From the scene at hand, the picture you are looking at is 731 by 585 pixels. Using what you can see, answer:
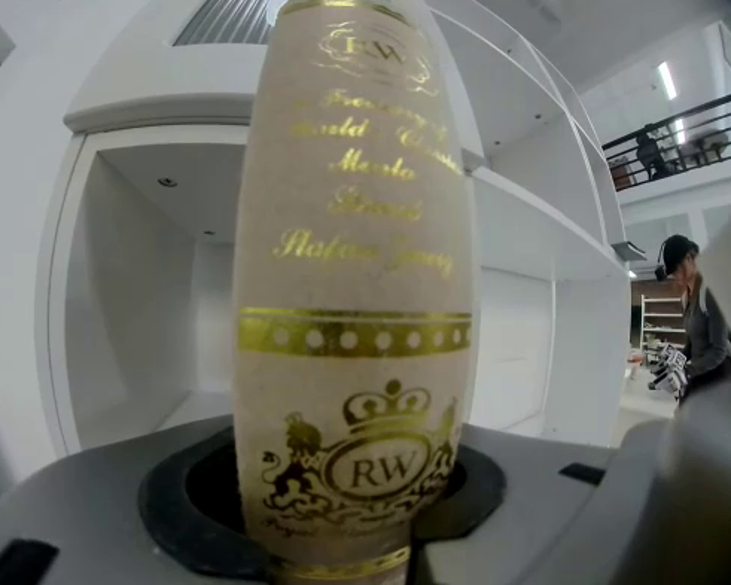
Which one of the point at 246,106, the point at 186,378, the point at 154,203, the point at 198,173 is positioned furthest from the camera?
the point at 186,378

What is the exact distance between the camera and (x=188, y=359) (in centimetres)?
24.7

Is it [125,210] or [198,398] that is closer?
[125,210]

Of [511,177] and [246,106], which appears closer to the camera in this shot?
[246,106]

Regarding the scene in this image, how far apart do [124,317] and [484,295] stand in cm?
60.7

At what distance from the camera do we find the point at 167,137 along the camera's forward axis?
0.084 m

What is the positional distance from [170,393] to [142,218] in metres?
0.197

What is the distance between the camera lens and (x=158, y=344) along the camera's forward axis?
16.7 cm

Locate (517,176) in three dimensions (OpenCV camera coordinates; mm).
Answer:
(381, -282, 485)

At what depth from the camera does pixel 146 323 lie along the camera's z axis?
0.146 metres

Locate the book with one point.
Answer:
[353, 292]

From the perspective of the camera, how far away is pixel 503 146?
50.4 cm

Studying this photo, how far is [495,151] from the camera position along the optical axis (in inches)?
20.69

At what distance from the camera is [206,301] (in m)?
0.280

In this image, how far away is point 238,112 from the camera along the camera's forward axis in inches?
3.75

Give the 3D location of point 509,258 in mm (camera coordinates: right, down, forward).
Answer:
(285, -67, 416)

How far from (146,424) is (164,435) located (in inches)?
6.19

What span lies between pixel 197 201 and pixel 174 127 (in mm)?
83
